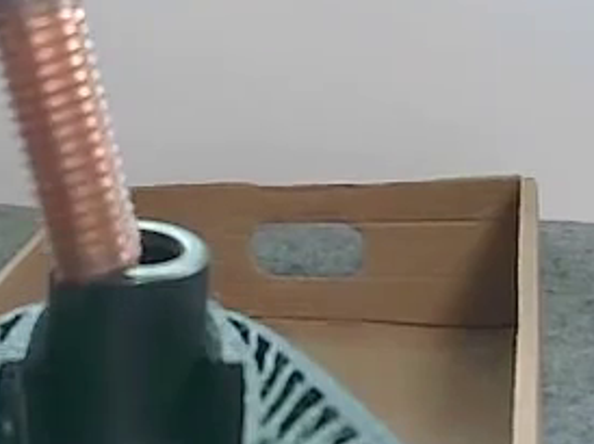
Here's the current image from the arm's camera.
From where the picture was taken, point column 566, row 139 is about 44 cm away.
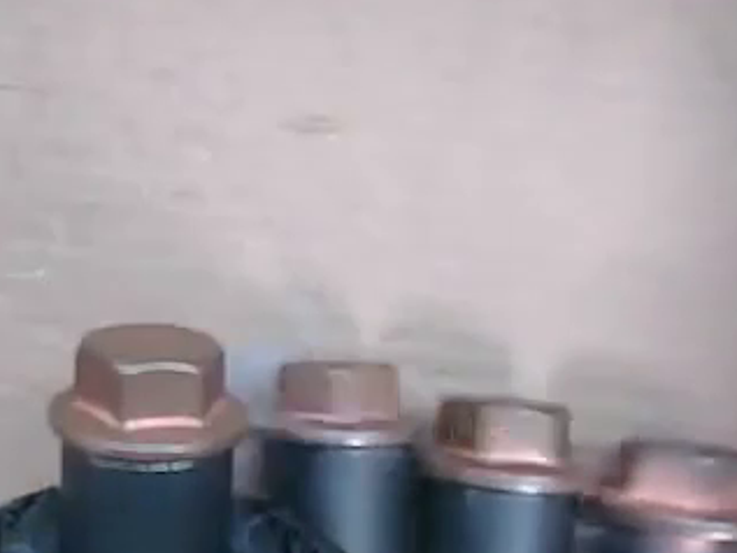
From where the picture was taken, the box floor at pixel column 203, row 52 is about 16 cm away.
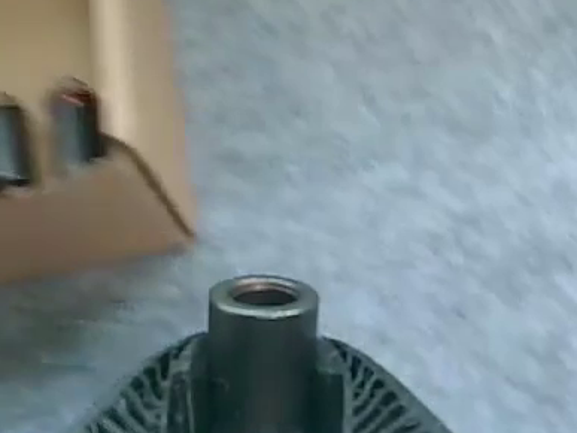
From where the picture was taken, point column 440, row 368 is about 21 cm away.
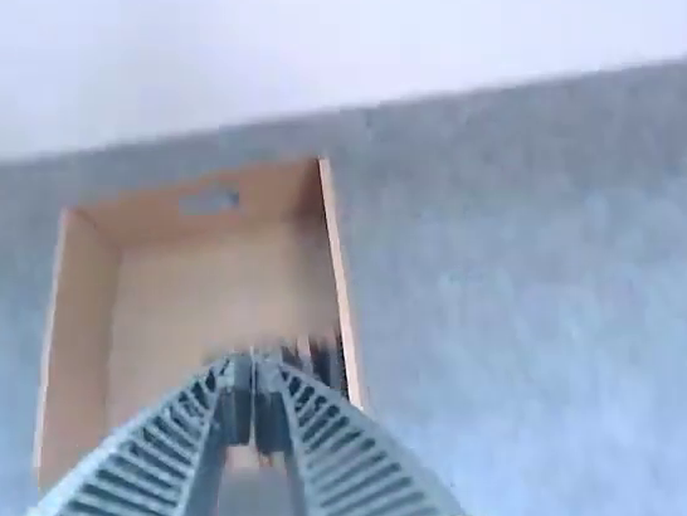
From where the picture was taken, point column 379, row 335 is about 37 cm away.
